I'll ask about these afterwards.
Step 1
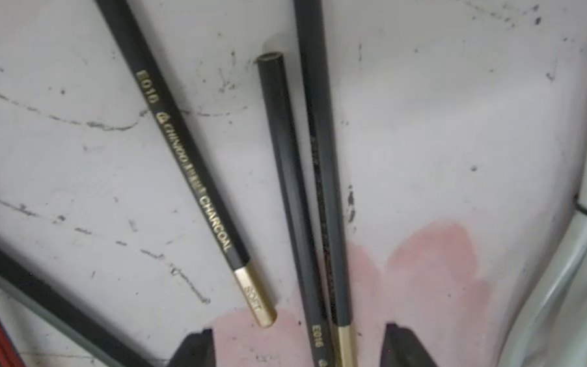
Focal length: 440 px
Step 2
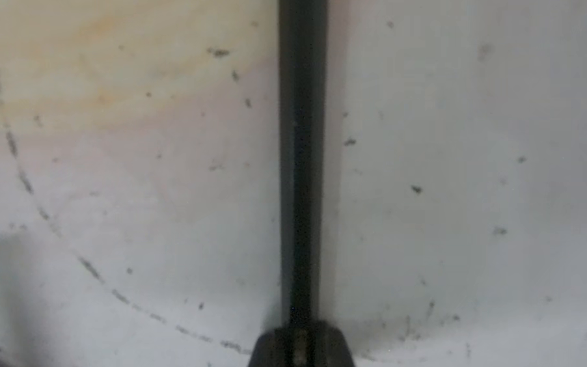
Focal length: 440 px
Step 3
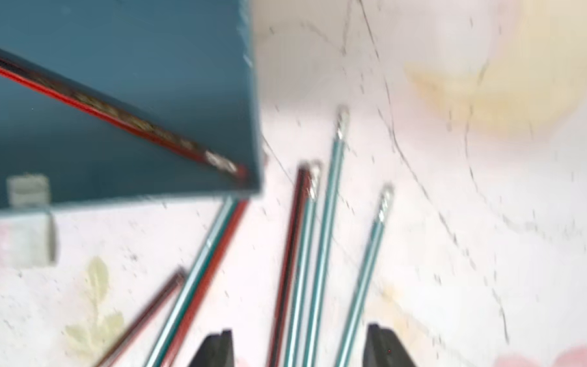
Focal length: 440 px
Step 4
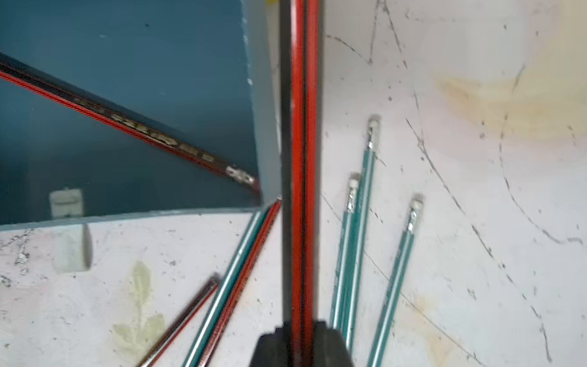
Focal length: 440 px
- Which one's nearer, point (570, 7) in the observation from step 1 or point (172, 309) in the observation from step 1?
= point (570, 7) in the observation from step 1
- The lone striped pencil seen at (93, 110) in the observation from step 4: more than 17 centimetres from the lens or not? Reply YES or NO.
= YES
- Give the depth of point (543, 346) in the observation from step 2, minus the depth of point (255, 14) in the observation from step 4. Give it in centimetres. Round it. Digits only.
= -7
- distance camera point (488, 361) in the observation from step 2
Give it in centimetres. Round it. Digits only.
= 11
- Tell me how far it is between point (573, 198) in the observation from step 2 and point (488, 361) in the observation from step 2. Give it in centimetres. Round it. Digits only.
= 4
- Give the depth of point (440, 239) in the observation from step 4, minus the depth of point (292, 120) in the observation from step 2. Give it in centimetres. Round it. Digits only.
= 21
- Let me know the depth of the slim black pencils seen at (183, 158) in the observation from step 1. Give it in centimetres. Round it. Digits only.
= 13
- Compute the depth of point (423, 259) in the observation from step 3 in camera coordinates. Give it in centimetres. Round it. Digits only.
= 29
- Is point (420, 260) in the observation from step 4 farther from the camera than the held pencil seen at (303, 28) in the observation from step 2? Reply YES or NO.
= YES
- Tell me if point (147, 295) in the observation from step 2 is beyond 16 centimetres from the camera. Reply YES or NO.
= NO
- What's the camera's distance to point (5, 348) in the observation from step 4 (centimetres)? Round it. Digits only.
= 31
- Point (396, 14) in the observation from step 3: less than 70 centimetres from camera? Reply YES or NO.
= YES
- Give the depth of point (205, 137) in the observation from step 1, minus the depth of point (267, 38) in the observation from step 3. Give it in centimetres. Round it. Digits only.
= -15
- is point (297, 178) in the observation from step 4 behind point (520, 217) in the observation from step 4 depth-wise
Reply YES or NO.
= NO
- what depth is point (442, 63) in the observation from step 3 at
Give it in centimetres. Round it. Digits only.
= 29
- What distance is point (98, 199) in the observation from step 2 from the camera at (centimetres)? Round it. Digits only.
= 8
